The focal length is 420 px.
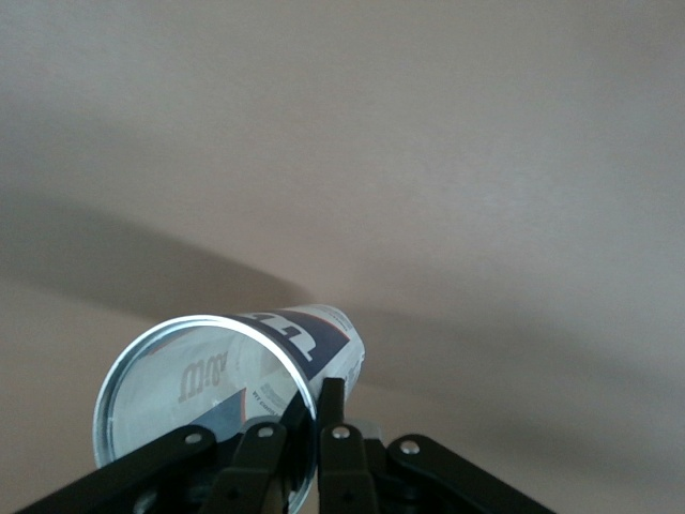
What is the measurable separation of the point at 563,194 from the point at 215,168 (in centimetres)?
32.4

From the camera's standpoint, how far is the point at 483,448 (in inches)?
17.83

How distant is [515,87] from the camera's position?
1.206 ft

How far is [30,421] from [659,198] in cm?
64.3

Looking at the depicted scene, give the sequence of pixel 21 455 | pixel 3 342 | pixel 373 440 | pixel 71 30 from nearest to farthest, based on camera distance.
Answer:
pixel 373 440 < pixel 71 30 < pixel 3 342 < pixel 21 455

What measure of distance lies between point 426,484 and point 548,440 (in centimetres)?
44.4

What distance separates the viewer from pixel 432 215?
385 mm

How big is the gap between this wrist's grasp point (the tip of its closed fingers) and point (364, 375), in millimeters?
256

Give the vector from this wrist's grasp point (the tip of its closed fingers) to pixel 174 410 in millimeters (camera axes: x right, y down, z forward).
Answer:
(-65, 4, 19)

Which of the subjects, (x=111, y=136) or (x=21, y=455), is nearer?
(x=111, y=136)

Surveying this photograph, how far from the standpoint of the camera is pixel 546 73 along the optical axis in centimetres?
36.8

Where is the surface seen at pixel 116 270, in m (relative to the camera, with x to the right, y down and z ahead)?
(-0.200, 0.008, 0.359)

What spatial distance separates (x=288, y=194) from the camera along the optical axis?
0.364 metres

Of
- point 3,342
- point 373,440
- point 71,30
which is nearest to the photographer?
point 373,440

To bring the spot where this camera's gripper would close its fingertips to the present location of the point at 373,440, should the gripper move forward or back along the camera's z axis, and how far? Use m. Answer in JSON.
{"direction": "back", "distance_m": 0.040}

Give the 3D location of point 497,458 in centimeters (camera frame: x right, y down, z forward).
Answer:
(16.9, 22.0, 45.9)

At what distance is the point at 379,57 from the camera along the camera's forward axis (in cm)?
34.7

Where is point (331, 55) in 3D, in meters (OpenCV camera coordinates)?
(-0.012, -0.171, 0.342)

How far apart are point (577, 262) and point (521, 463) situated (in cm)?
23.4

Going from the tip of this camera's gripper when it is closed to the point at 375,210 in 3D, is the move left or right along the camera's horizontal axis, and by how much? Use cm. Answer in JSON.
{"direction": "right", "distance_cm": 3.7}

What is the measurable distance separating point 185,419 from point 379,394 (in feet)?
0.868

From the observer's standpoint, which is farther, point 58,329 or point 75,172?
point 58,329

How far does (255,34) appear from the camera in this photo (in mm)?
331

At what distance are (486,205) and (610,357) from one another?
229mm

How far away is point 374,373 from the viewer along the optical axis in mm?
414

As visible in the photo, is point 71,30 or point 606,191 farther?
point 606,191

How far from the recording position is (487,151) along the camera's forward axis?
378mm
